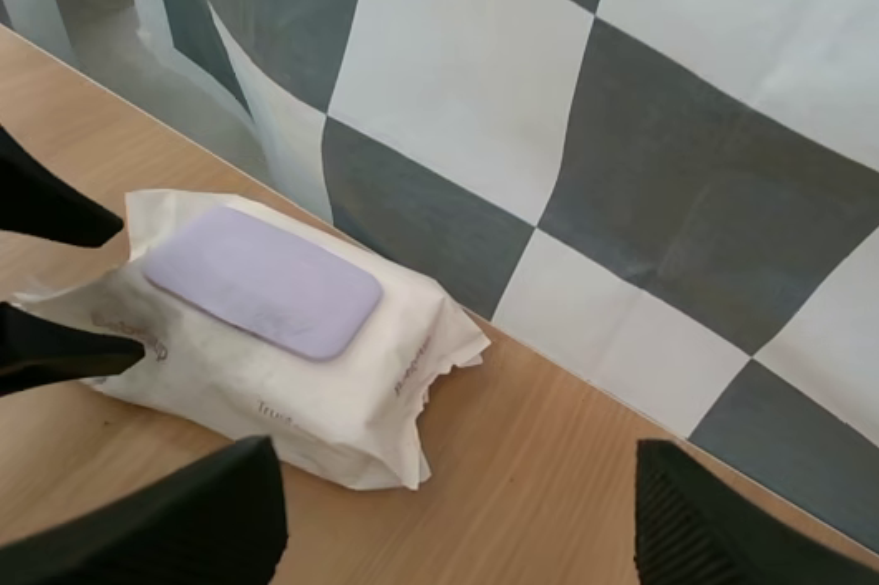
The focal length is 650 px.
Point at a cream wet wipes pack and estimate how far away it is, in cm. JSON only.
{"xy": [340, 413], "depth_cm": 31.7}
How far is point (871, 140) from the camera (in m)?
0.26
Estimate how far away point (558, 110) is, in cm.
34.3
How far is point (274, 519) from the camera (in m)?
0.11
